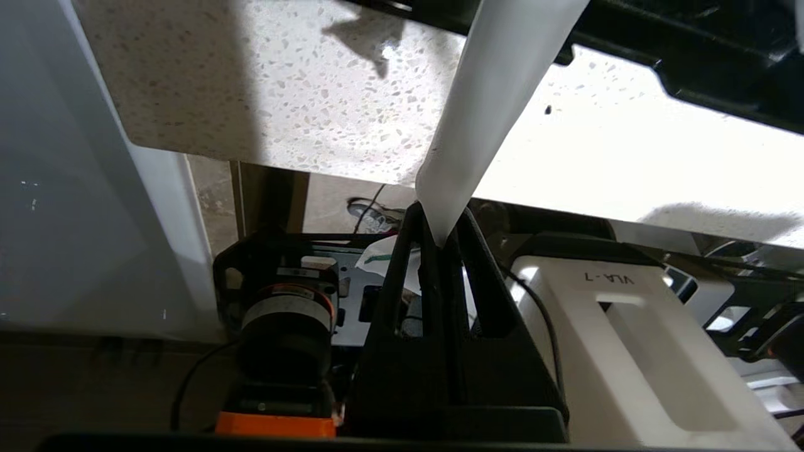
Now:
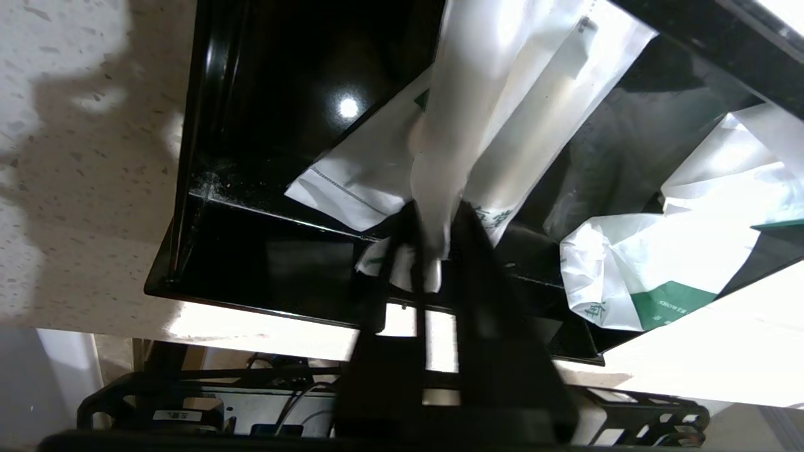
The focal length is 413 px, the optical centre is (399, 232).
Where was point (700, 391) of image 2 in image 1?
out of view
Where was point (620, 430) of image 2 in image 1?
[746, 309]
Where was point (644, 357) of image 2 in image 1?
out of view
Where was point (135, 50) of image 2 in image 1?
out of view
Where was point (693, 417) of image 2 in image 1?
out of view
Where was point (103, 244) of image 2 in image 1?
[236, 22]
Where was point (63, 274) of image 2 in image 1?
[198, 73]
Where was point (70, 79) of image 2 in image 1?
out of view
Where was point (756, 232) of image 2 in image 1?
out of view
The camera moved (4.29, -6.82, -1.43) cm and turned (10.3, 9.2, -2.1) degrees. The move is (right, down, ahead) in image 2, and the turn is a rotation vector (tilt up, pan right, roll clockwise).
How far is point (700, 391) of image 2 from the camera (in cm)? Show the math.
Match in image 1: out of view, so can't triangulate
Depth by eye ≈ 42.5 cm
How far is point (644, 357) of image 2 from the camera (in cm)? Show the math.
Match in image 1: out of view, so can't triangulate
Depth by eye ≈ 34.4 cm
